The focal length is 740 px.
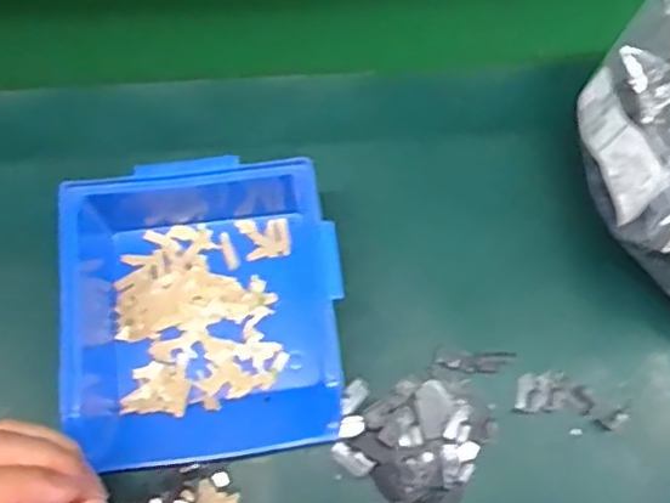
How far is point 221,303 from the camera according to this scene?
0.401 metres

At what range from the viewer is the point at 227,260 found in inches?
16.13

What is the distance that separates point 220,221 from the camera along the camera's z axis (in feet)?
1.375

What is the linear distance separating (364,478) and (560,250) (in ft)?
0.561

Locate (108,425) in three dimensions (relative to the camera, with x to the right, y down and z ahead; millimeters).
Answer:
(-113, 87, 376)

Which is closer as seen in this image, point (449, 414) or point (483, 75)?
point (449, 414)

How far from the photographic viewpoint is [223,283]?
405 mm

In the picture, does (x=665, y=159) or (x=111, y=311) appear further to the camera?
(x=111, y=311)

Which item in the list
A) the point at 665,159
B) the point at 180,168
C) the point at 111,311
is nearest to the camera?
the point at 665,159

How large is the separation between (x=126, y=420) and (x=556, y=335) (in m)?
0.237

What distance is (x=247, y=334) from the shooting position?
399mm

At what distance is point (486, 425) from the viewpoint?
385 mm

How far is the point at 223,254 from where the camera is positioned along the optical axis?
1.349 ft

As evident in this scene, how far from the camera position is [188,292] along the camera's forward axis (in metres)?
0.404

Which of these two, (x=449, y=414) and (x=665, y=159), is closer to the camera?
(x=665, y=159)

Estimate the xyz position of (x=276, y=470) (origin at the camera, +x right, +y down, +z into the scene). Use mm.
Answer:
(-30, 113, 382)

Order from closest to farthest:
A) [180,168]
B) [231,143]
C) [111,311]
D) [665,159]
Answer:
[665,159] < [180,168] < [111,311] < [231,143]

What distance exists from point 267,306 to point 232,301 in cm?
1.9

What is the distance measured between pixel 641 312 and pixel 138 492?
0.287m

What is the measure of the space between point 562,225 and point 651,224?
0.093 meters

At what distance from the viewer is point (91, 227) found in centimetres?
40.5

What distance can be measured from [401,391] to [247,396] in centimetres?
8.0

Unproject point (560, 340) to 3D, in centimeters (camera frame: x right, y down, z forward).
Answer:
(12.8, 5.1, 41.4)
